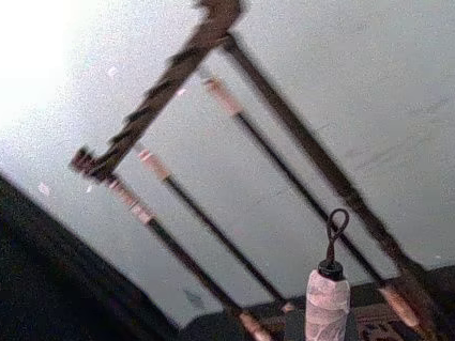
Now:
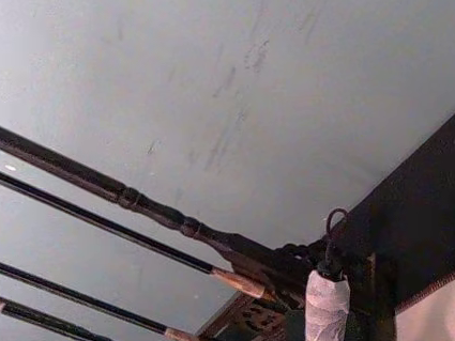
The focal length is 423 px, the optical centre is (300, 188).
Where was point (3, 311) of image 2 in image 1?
[148, 224]
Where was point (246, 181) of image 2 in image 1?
[387, 194]
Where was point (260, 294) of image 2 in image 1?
[413, 324]
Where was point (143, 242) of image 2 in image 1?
[342, 238]
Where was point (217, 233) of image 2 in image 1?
[407, 258]
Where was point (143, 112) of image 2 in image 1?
[334, 98]
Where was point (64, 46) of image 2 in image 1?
[301, 15]
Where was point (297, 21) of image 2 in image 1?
out of view
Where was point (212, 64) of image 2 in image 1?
[429, 87]
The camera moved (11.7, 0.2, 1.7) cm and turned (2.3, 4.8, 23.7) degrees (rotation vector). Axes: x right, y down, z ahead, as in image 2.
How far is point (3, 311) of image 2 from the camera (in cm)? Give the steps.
Match in image 1: (148, 224)
Lens distortion: small
Without the rotation = (148, 224) rotated by (-2.3, -4.8, -23.7) degrees = (139, 310)
Parallax in x = 139 − 3 = 136 px
Pixels from centre = 139 − 300 = -161 px
Depth = (focal length × move right − pixels from centre × move ahead) / parallax = (423 × 11.7 − (-161) × 1.7) / 136 = (4949.1 − (-273.7)) / 136 = 5222.8 / 136 = 38.4 cm
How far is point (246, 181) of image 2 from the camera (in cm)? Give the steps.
Match in image 1: (387, 194)
Lens distortion: small
Without the rotation = (387, 194) rotated by (-2.3, -4.8, -23.7) degrees = (350, 182)
Parallax in x = 350 − 246 = 104 px
Pixels from centre = 350 − 300 = 50 px
Depth = (focal length × move right − pixels from centre × move ahead) / parallax = (423 × 11.7 − 50 × 1.7) / 104 = (4949.1 − 85) / 104 = 4864.1 / 104 = 46.8 cm
